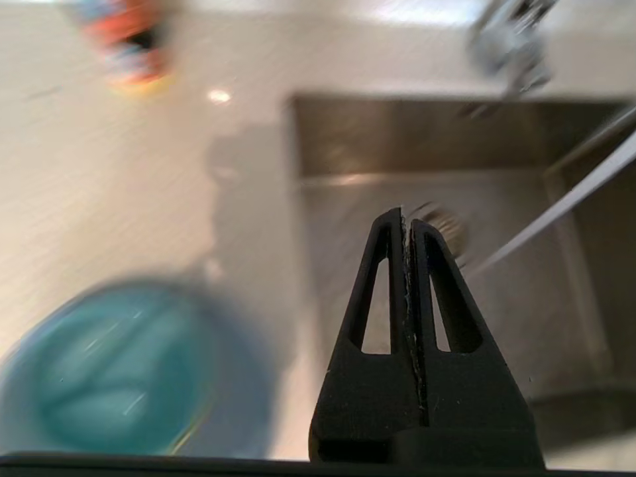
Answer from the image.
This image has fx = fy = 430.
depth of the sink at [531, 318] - 0.664 metres.
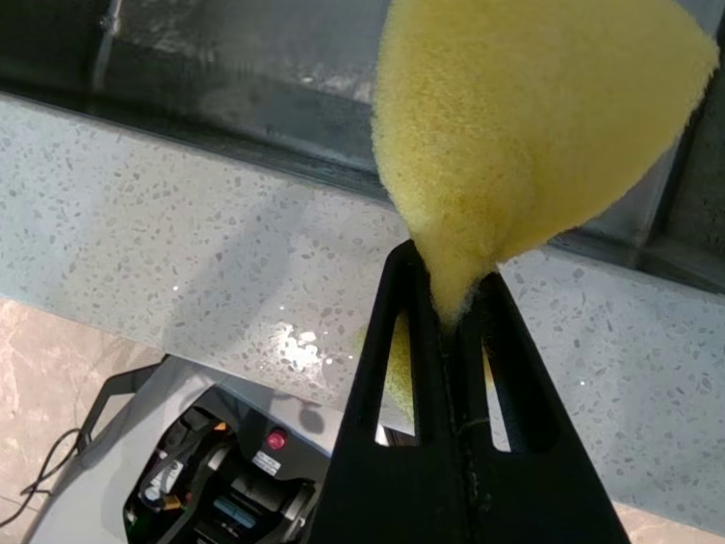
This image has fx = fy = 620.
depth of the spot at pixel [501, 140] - 0.102 metres.
